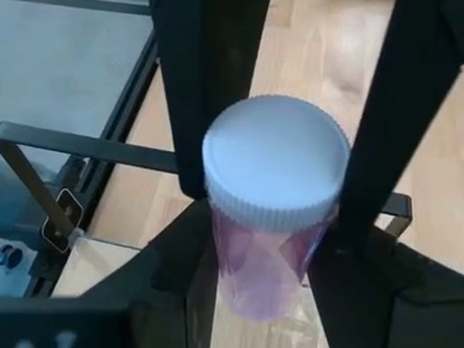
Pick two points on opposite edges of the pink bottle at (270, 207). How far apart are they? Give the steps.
Actual span ~ 2.2 cm
Endpoints: (208, 194), (330, 220)
Span in pixels = sqrt((330 - 208)**2 + (220 - 194)**2) = 125 px
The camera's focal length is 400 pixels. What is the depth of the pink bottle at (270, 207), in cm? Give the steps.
Distance from the camera = focal length * actual span / span in pixels = 400 * 2.2 / 125 = 7.0 cm
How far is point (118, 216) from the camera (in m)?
0.368
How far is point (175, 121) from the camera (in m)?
0.078
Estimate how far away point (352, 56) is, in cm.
47.9
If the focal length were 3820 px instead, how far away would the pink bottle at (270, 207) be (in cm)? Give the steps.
Distance from the camera = focal length * actual span / span in pixels = 3820 * 2.2 / 125 = 67.2 cm
